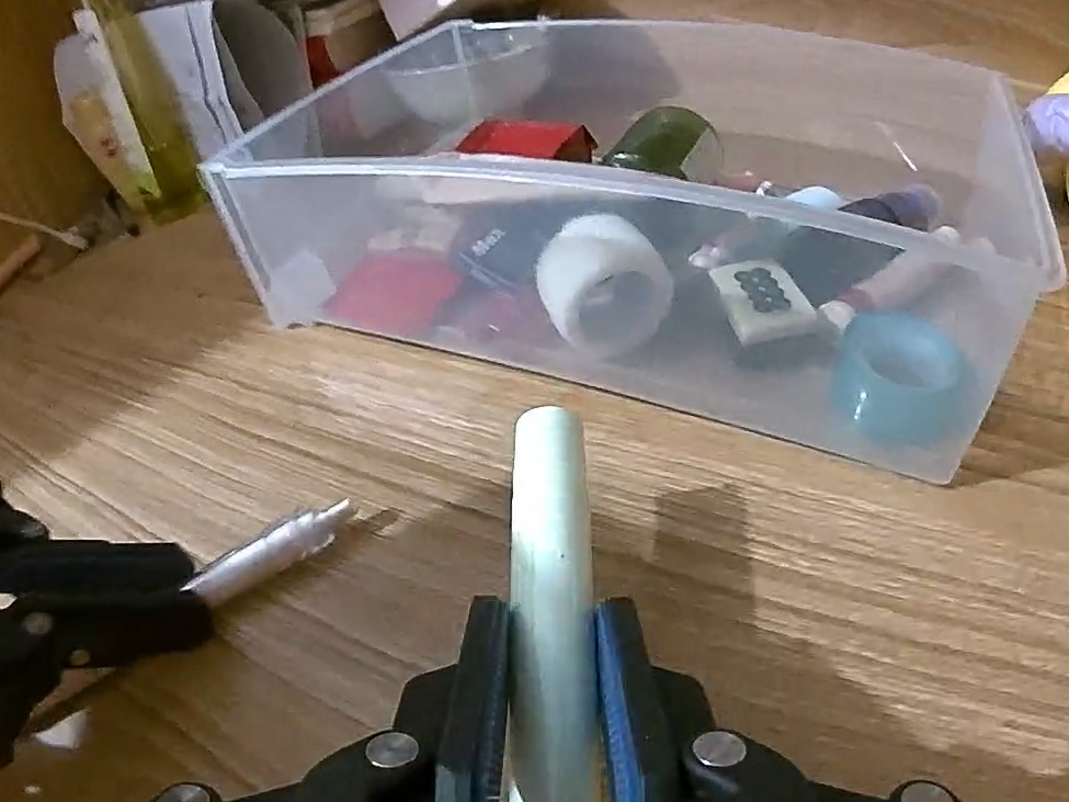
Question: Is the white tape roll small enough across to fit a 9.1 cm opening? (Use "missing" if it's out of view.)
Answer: Yes.

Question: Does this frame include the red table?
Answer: No.

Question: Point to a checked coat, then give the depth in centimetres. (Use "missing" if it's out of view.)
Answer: missing

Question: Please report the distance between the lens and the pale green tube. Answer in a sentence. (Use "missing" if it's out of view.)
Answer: It's 11.8 cm away.

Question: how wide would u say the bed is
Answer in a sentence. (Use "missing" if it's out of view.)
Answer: missing

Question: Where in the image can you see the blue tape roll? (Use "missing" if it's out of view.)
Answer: 896,384

